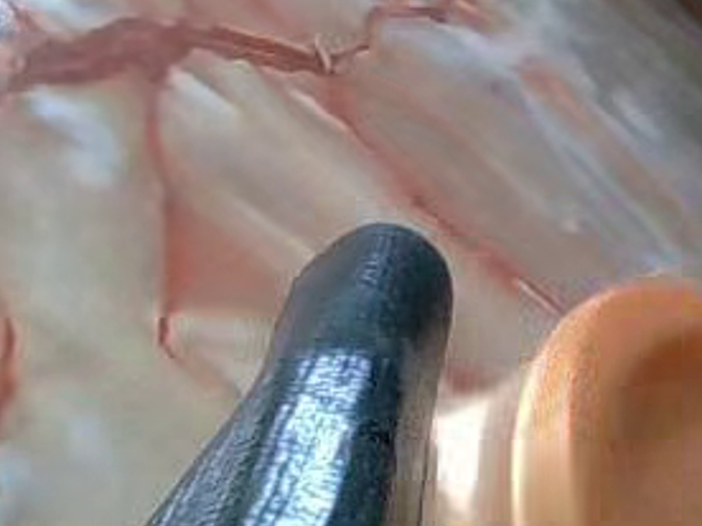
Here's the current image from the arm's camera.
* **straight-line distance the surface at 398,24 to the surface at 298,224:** 12.1 centimetres.
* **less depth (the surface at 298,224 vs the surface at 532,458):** The surface at 532,458.
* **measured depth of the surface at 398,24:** 33.1 centimetres.
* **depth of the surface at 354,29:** 31.3 centimetres.
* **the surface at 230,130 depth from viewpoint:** 24.3 centimetres.
